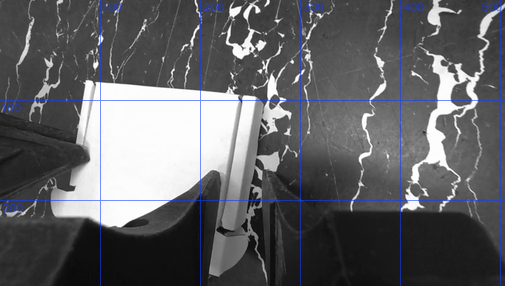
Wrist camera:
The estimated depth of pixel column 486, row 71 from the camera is 14 centimetres.
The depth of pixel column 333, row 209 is 16 centimetres.
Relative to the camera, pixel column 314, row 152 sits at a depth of 16 centimetres.
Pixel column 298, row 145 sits 17 centimetres from the camera.
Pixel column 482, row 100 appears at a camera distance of 14 centimetres.
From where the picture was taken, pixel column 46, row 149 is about 16 centimetres away.
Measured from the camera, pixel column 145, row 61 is 21 centimetres away.
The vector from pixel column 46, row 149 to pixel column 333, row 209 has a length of 19 centimetres.
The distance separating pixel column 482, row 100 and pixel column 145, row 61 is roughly 23 centimetres.
